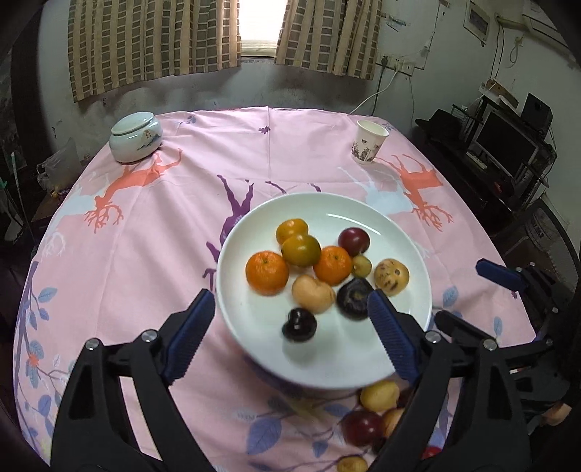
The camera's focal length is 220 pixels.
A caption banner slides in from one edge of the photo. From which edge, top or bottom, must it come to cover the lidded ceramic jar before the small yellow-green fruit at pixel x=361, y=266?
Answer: top
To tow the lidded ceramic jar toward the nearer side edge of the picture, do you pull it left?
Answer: yes
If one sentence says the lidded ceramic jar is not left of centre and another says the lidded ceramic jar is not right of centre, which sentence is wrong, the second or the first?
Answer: the first
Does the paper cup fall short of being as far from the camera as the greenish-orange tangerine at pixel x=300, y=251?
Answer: no
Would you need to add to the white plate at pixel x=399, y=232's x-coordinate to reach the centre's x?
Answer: no
